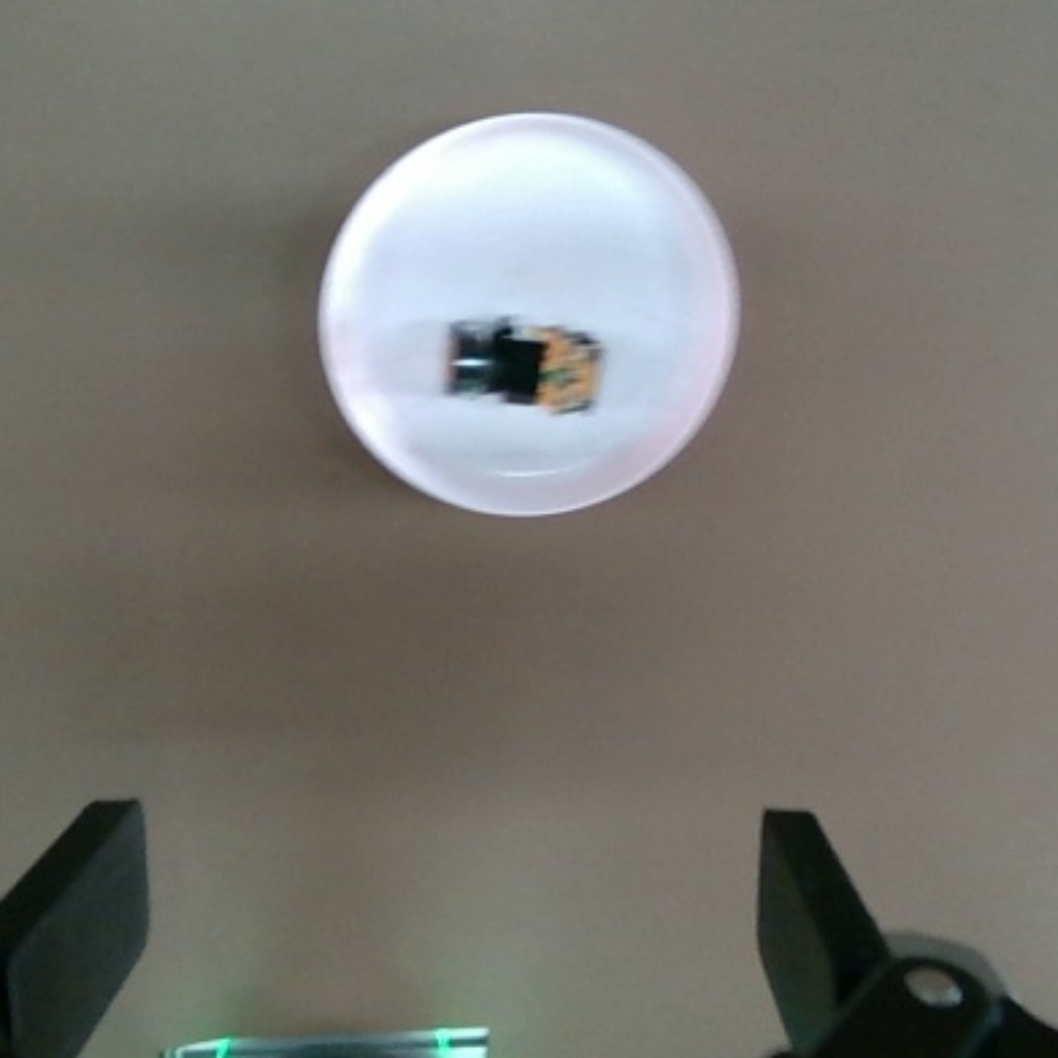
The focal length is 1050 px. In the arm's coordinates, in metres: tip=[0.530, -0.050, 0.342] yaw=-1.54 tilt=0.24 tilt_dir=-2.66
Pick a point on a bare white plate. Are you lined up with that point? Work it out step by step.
Bare white plate: at (553, 220)
Where the gripper would land: (421, 344)
Error right in the image ≈ 0.061 m
Error up in the image ≈ 0.055 m
Image right, in the arm's axes = (cos(yaw), sin(yaw)) = (cos(-1.54), sin(-1.54)) = (0.031, -1.000)
Image up, in the arm's axes = (-sin(yaw), cos(yaw)) = (1.000, 0.031)
Move = error right × image right + error up × image up = 0.061 × (0.031, -1.000) + 0.055 × (1.000, 0.031) = (0.057, -0.059) m
New position = tip + move = (0.530, -0.050) + (0.057, -0.059) = (0.587, -0.109) m
Distance to move = √(0.057² + (-0.059)²) = 0.082 m
Lined up (within 0.02 m)? 0.082 ≥ 0.02, so no
